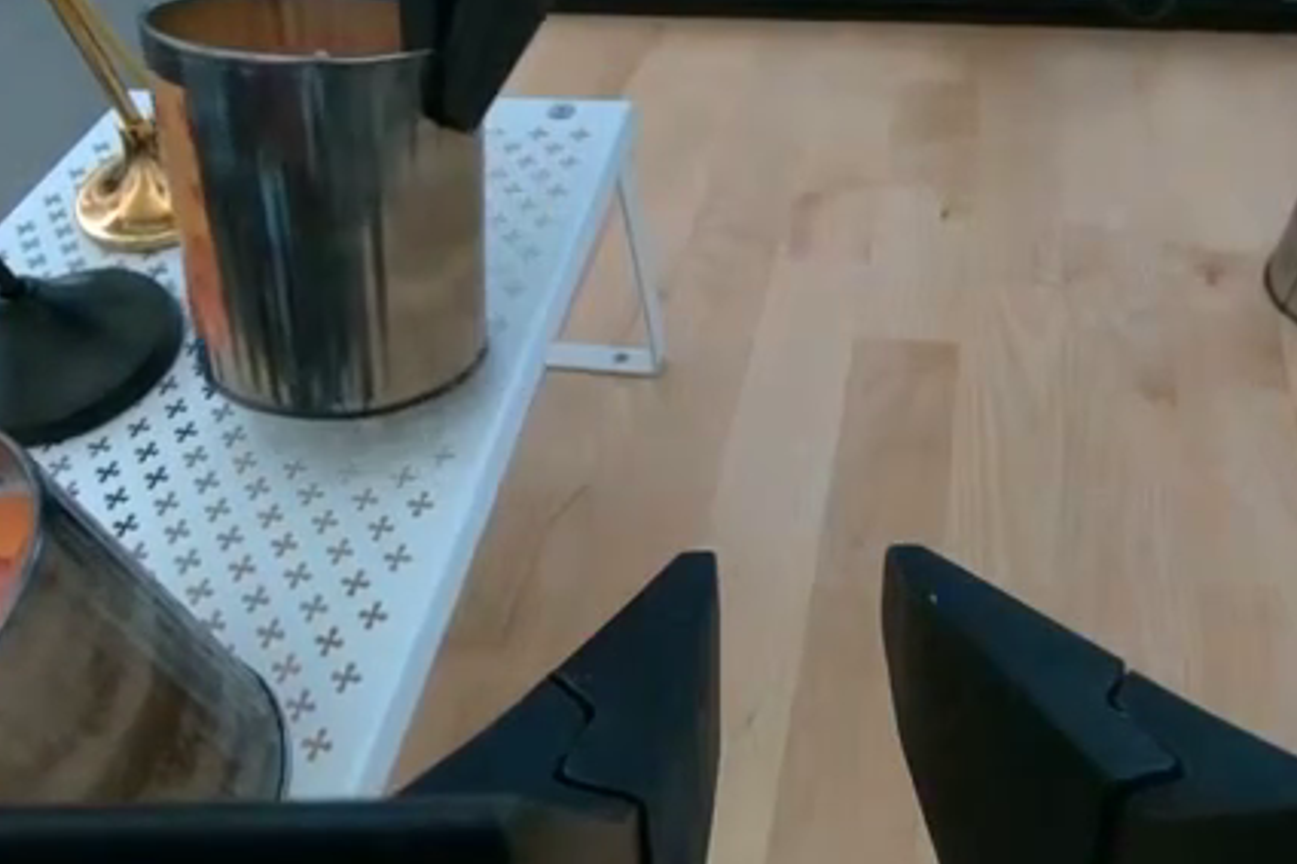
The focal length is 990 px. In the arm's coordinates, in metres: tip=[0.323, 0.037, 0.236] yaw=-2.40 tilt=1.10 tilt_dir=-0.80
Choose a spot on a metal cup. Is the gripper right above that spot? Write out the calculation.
Metal cup: at (321, 184)
Going straight down, the gripper lands: below the picture
Error right in the picture ≈ -0.095 m
Error up in the picture ≈ 0.122 m
Picture right, in the arm's axes = (cos(yaw), sin(yaw)) = (cos(-2.40), sin(-2.40)) = (-0.737, -0.675)
Picture up, in the arm's axes = (-sin(yaw), cos(yaw)) = (0.675, -0.737)
Move = error right × picture right + error up × picture up = -0.095 × (-0.737, -0.675) + 0.122 × (0.675, -0.737) = (0.152, -0.026) m
New position = tip + move = (0.323, 0.037) + (0.152, -0.026) = (0.475, 0.011) m
Length of the move = √(0.152² + (-0.026)²) = 0.154 m
Lined up (within 0.02 m)? 0.154 ≥ 0.02, so no
